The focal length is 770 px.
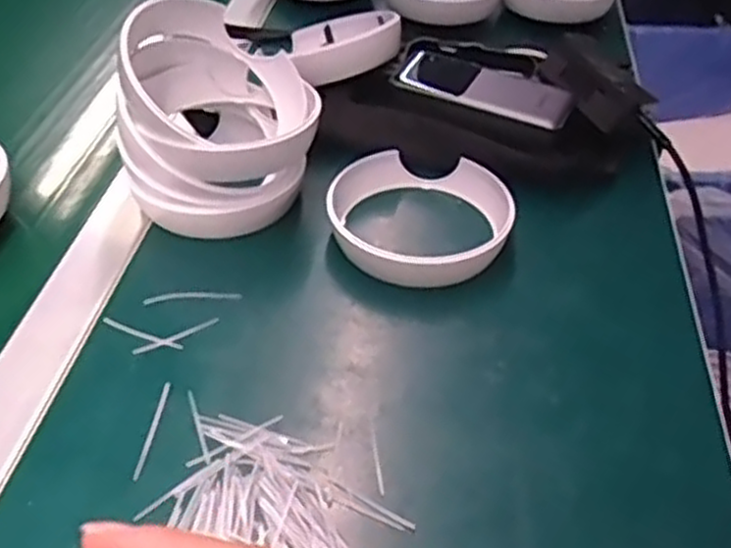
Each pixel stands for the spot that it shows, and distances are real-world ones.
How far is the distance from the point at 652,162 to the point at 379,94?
208 mm

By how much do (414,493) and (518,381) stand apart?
9.3 centimetres

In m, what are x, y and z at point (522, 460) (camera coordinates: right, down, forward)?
(0.078, 0.092, 0.377)

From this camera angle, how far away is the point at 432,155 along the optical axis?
550mm

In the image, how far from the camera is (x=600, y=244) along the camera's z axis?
50.1 centimetres

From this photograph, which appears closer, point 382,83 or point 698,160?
point 382,83

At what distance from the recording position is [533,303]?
1.516 ft

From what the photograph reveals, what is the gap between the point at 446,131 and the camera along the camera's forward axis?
21.45 inches

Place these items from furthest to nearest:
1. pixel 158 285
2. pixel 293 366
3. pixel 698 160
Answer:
1. pixel 698 160
2. pixel 158 285
3. pixel 293 366

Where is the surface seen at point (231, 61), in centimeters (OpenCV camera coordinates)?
(-9.1, -14.4, 53.2)

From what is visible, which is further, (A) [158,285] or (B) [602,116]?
(B) [602,116]

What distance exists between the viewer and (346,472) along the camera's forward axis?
0.370 m

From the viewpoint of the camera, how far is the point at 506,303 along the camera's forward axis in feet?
1.515

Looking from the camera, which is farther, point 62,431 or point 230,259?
point 230,259

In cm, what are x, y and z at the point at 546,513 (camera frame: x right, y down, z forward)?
(8.5, 11.3, 35.7)

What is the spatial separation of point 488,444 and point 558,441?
36mm

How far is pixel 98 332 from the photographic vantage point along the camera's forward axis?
1.434ft

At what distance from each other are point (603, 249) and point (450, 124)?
139 millimetres

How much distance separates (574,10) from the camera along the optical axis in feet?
2.369

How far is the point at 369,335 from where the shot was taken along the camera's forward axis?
0.440 metres

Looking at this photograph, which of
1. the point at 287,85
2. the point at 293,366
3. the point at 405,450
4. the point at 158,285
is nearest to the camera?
the point at 405,450

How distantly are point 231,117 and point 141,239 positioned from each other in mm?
122

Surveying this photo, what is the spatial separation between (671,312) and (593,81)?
0.181 m
